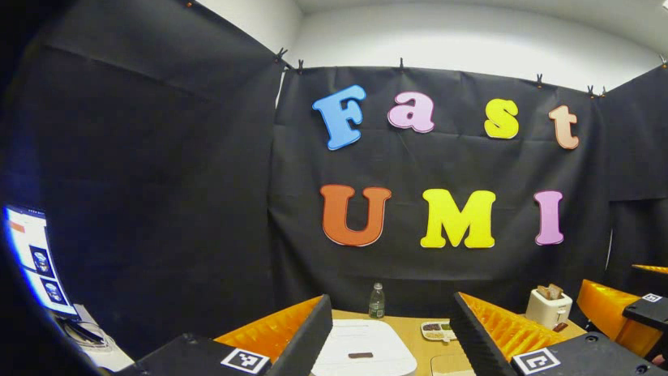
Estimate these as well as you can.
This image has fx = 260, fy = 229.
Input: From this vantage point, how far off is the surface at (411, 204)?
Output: approx. 44.7 inches
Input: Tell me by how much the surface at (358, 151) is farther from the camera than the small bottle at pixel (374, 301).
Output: approx. 13.5 inches
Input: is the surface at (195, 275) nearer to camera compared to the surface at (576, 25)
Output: yes
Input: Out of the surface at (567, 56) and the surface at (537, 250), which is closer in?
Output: the surface at (537, 250)
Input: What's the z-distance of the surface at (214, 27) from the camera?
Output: approx. 33.6 inches
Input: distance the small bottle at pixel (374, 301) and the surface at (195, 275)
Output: approx. 27.9 inches
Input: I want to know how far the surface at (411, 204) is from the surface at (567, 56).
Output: approx. 71.5 inches
